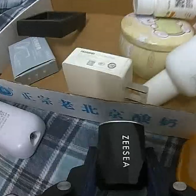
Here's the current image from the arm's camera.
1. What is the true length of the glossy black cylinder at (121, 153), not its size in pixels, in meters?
0.042 m
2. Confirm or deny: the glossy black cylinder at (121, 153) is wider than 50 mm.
no
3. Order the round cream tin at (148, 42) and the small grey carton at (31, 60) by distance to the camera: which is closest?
the round cream tin
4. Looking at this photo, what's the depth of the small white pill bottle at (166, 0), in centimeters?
13.1 cm
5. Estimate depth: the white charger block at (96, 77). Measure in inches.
4.8 in
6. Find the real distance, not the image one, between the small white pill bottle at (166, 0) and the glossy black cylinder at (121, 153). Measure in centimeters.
12.8 cm
